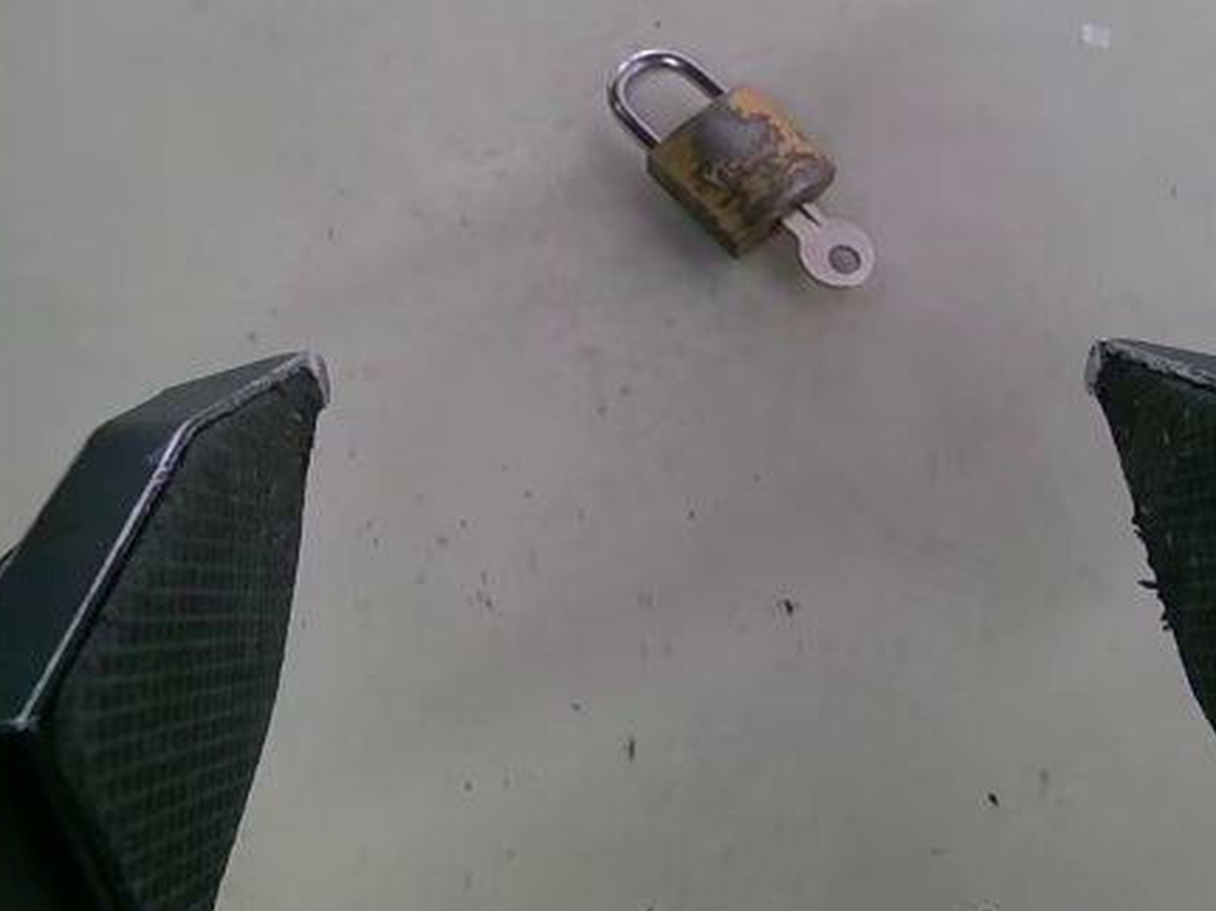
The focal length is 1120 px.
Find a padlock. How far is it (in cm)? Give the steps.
Position in the image: (734, 164)
Opposite edges: (697, 221), (790, 123)
Span in the image = sqrt((790 - 697)^2 + (221 - 123)^2) = 135 px
Real span ≈ 2.3 cm
Depth = focal length * real span / span in the image = 1120 * 2.3 / 135 = 19.1 cm
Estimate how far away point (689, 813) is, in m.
0.14
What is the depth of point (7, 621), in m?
0.06
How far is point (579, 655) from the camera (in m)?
0.16
